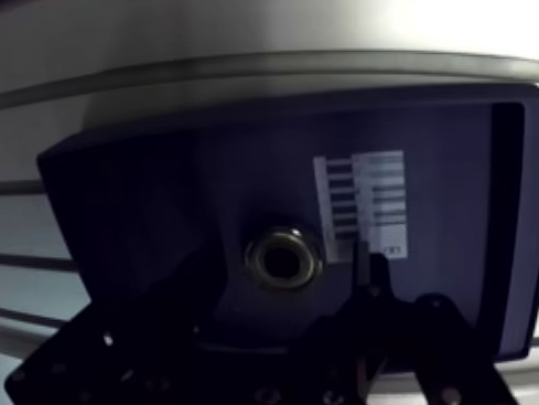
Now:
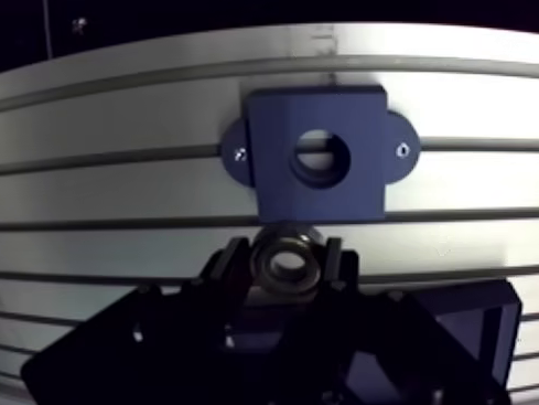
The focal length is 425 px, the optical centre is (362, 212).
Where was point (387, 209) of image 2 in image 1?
out of view
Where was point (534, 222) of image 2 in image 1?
out of view
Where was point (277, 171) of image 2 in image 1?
out of view
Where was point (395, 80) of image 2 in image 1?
out of view
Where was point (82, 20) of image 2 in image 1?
out of view
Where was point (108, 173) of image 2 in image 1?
out of view
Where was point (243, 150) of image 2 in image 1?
out of view
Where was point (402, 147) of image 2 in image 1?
out of view
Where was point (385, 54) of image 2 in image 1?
out of view
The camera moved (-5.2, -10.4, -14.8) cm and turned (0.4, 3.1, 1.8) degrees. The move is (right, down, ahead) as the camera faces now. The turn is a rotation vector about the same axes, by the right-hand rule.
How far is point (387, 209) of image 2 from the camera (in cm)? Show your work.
Match in image 1: out of view, so can't triangulate
Estimated depth ≈ 27.5 cm
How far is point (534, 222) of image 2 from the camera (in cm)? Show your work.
Match in image 1: out of view, so can't triangulate
Estimated depth ≈ 28.8 cm
